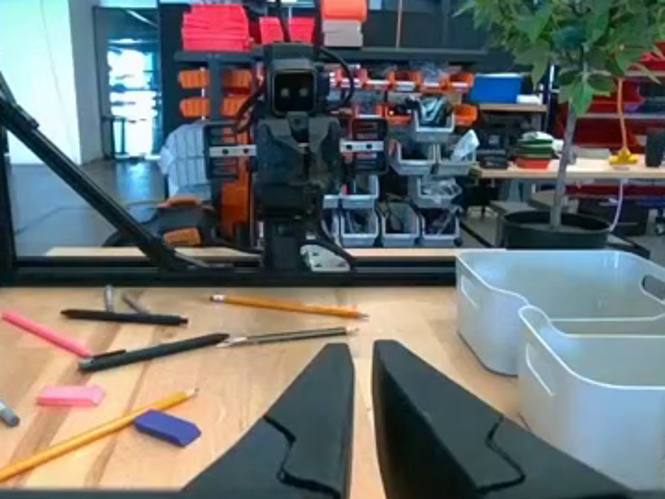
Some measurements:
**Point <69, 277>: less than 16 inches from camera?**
Nope

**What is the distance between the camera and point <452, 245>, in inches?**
97.4 inches

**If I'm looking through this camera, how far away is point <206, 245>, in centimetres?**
246.0 centimetres

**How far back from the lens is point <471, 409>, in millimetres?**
77 millimetres

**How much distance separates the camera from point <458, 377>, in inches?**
21.3 inches

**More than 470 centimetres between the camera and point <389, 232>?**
Nope

